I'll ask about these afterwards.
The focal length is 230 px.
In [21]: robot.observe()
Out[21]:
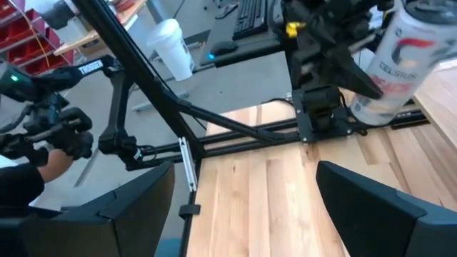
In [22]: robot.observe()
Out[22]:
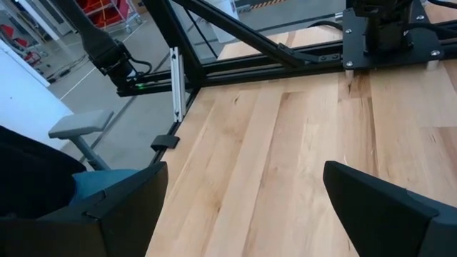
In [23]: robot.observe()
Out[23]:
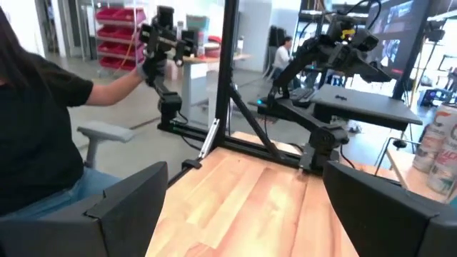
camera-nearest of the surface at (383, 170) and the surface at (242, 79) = the surface at (383, 170)
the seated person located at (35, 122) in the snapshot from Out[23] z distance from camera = 28 inches
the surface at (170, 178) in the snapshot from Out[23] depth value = 27 inches
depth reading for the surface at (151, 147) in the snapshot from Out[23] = 97 inches
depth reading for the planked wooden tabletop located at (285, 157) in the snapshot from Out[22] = 13 inches
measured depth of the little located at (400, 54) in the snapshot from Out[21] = 8 inches
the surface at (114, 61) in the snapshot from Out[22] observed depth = 23 inches
